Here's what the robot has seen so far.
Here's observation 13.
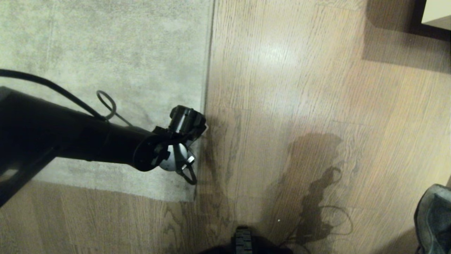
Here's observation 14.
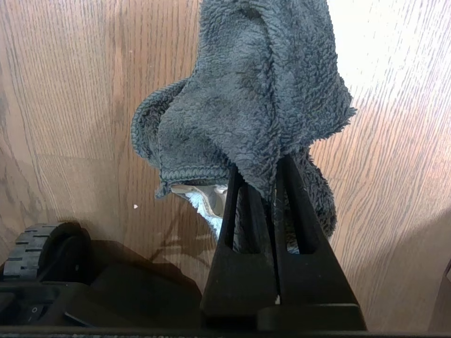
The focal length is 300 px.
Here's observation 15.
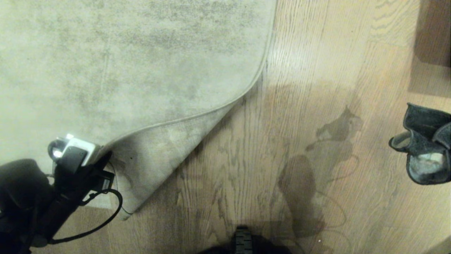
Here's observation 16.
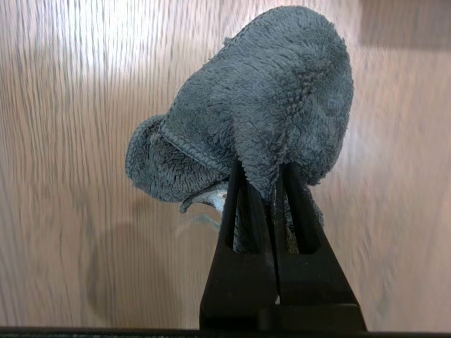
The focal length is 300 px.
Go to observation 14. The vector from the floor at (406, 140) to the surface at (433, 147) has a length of 0.044 m.
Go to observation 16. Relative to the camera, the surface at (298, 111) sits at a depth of 0.101 m.
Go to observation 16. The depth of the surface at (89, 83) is 0.355 m.
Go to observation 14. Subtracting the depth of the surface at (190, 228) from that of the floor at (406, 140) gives -0.098 m.
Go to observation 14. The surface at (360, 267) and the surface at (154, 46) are 0.502 m apart.
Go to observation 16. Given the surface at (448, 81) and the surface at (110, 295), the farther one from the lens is the surface at (110, 295).
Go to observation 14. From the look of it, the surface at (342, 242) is 0.523 m from the camera.
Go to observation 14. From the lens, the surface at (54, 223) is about 0.509 m away.
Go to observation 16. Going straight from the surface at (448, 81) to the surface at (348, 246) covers 0.230 m.
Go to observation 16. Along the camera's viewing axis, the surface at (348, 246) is 0.386 m out.
